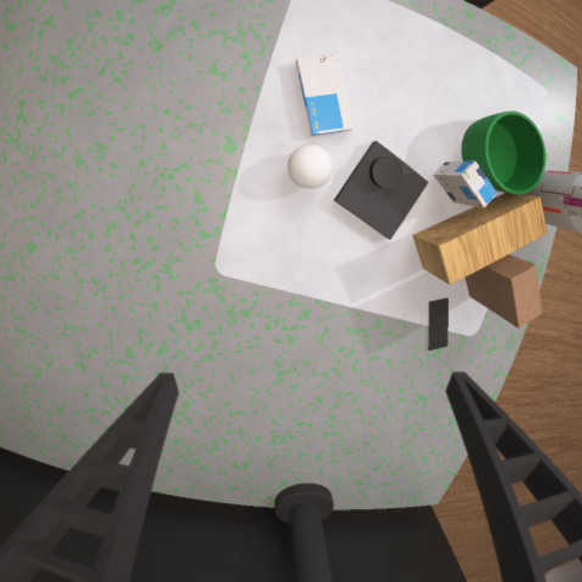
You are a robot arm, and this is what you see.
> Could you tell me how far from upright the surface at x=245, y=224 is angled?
~90 deg
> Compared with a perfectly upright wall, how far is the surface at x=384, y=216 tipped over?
~90 deg
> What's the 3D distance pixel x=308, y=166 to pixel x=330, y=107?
~7 centimetres
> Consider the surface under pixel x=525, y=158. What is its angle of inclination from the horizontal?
~86 deg
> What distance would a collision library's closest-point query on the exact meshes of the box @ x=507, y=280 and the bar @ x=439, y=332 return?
~3 centimetres
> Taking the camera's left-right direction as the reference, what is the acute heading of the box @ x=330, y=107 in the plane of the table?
~80 deg
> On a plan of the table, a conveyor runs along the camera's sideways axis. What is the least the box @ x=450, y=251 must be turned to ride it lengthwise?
~24 deg
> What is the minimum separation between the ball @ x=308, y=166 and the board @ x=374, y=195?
~2 centimetres
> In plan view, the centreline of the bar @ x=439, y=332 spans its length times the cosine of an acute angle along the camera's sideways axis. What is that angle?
~81 deg
